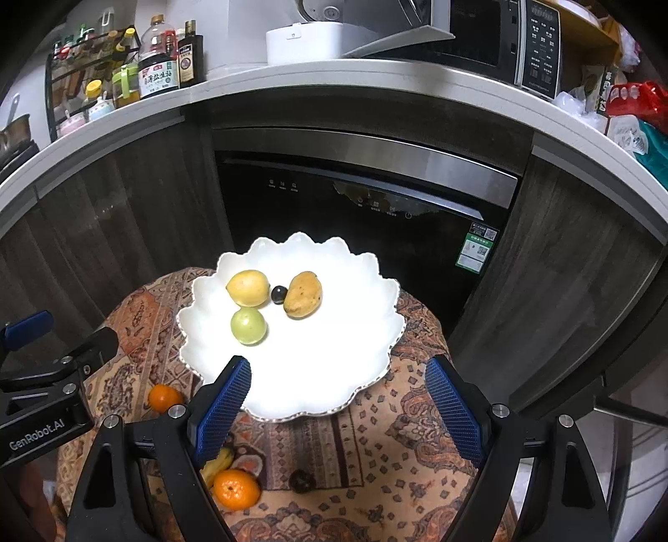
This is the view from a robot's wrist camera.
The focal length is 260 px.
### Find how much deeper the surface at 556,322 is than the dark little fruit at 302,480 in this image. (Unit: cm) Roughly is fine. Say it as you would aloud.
fifteen centimetres

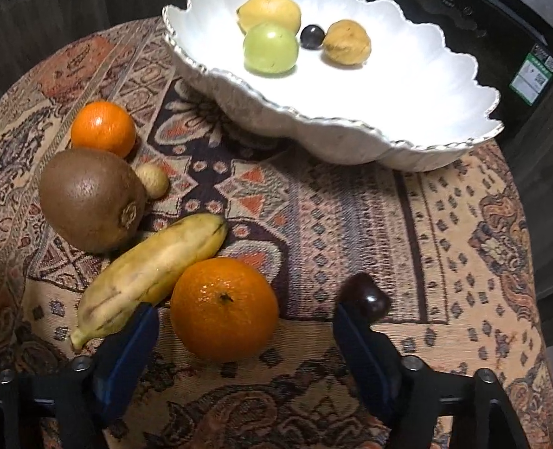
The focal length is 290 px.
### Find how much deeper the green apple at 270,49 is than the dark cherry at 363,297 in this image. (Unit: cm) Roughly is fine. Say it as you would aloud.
seven centimetres

